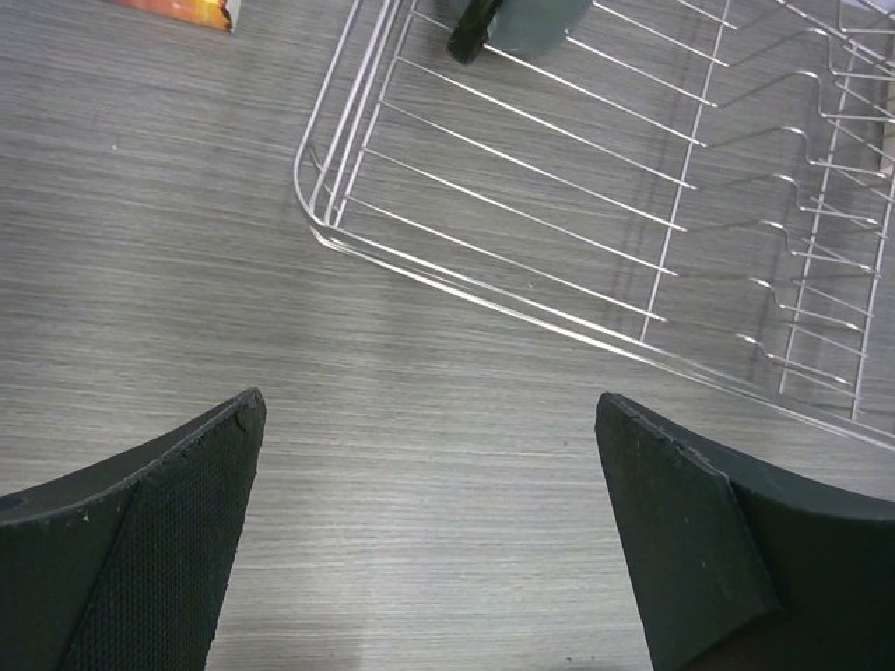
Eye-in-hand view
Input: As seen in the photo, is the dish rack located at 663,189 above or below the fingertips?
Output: The dish rack located at 663,189 appears above the fingertips in the photo.
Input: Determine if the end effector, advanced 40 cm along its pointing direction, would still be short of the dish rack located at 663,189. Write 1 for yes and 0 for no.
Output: 0
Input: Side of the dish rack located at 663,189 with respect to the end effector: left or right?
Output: Right, I think.
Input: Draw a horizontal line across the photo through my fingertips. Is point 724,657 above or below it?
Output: Point 724,657 appears below the fingertips in the photo.
